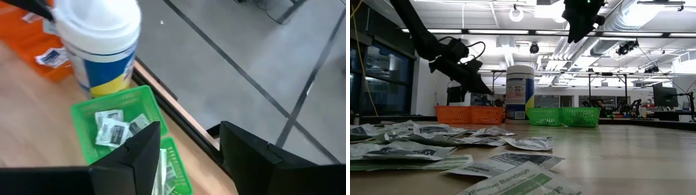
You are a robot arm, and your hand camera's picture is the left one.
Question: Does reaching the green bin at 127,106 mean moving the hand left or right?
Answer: Left.

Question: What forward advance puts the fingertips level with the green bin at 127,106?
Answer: About 26.3 cm.

